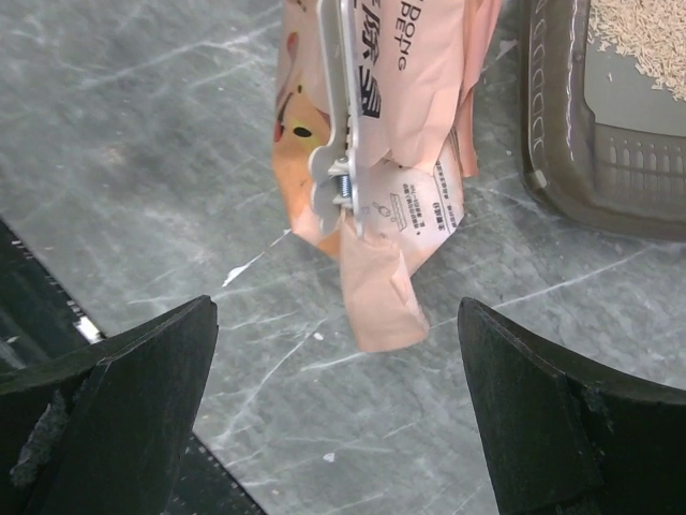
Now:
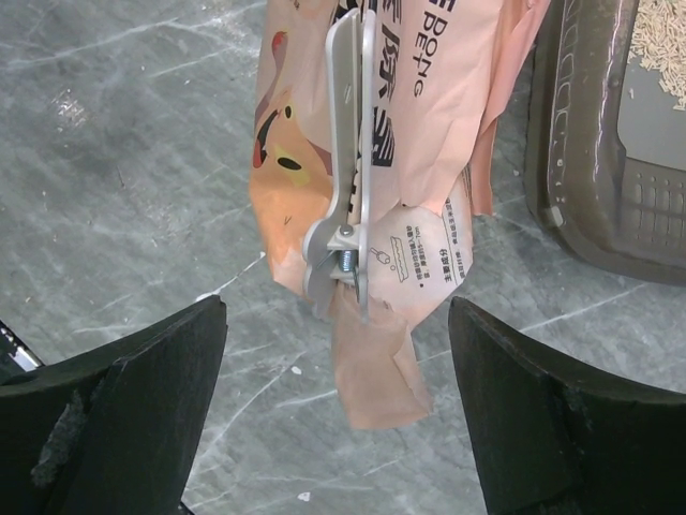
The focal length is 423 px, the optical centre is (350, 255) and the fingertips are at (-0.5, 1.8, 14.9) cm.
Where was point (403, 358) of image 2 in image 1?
[399, 279]
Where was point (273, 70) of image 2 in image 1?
[289, 63]
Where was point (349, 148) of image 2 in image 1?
[343, 98]
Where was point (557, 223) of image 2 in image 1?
[542, 185]
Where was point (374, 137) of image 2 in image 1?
[362, 90]
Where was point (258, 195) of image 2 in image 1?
[280, 166]
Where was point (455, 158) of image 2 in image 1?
[440, 123]
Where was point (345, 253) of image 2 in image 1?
[343, 179]
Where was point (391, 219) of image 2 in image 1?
[389, 177]
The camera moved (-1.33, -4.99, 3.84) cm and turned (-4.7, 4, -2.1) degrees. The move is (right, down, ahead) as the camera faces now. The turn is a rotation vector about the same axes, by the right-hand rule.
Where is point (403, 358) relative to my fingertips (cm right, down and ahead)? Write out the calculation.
In image 1: (399, 279)
Lens distortion: small
With the camera's turn undone = (399, 279) rotated by (4.7, -4, 2.1) degrees = (369, 245)
Disparity in y = 245 − 358 = -113 px
Pixels from centre = 245 − 255 = -10 px
Depth = (focal length × move down − pixels from centre × move ahead) / disparity = (423 × (-4.99) − (-10) × 3.84) / (-113) = (-2110.77 − (-38.4)) / (-113) = -2072.37 / (-113) = 18.3 cm
Right of the camera = (x − centre x) × depth / focal length = (403 − 350) × 18.3 / 423 = 2.3 cm
Down from the camera = (y − centre y) × depth / focal length = (358 − 255) × 18.3 / 423 = 4.5 cm
From the fingertips = (right, down, depth) − fingertips = (2.3, 4.5, 18.3) − (-0.5, 1.8, 14.9) = (2.8, 2.7, 3.4) cm
Would closing now pinch that exact spot? no
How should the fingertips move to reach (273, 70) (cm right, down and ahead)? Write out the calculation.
In image 1: (289, 63)
Lens distortion: small
With the camera's turn undone = (289, 63) rotated by (4.7, -4, 2.1) degrees = (263, 14)
Disparity in y = 14 − 70 = -56 px
Pixels from centre = 14 − 255 = -241 px
Depth = (focal length × move down − pixels from centre × move ahead) / disparity = (423 × (-4.99) − (-241) × 3.84) / (-56) = (-2110.77 − (-925.44)) / (-56) = -1185.33 / (-56) = 21.2 cm
Right of the camera = (x − centre x) × depth / focal length = (273 − 350) × 21.2 / 423 = -3.9 cm
Down from the camera = (y − centre y) × depth / focal length = (70 − 255) × 21.2 / 423 = -9.3 cm
From the fingertips = (right, down, depth) − fingertips = (-3.9, -9.3, 21.2) − (-0.5, 1.8, 14.9) = (-3.4, -11.1, 6.3) cm
Would closing now pinch that exact spot? no
